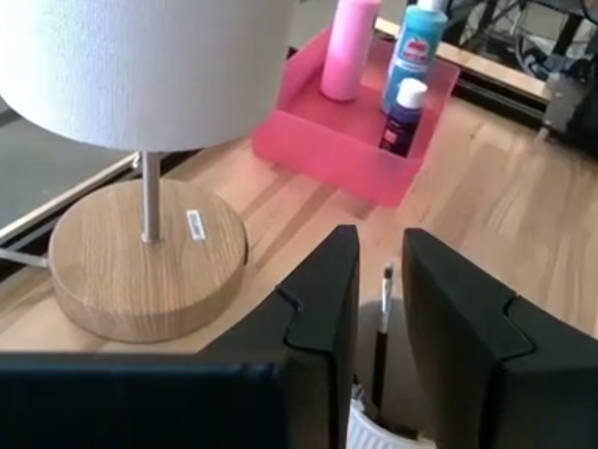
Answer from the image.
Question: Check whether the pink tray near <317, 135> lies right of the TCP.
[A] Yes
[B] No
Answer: B

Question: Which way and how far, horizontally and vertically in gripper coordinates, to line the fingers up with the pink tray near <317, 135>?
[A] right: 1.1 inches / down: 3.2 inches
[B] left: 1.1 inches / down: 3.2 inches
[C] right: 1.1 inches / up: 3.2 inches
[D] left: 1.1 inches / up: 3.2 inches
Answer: B

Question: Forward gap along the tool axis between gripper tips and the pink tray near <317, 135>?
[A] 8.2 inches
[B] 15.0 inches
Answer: B

